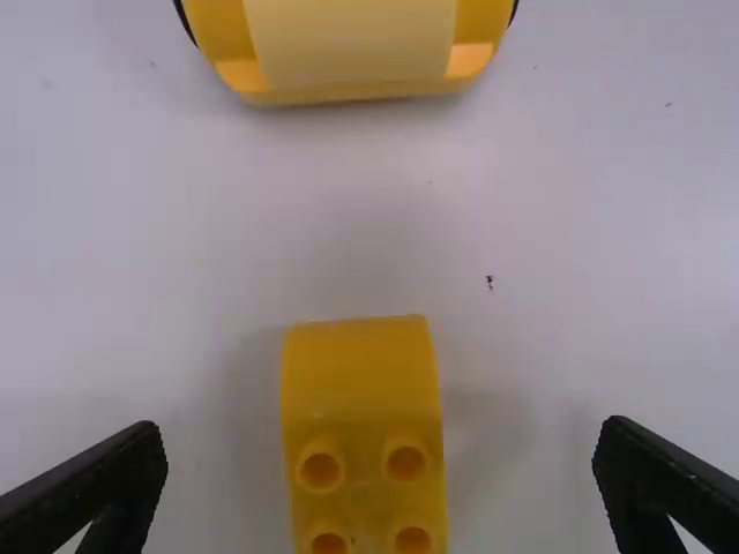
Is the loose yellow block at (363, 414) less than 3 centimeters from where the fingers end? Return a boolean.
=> true
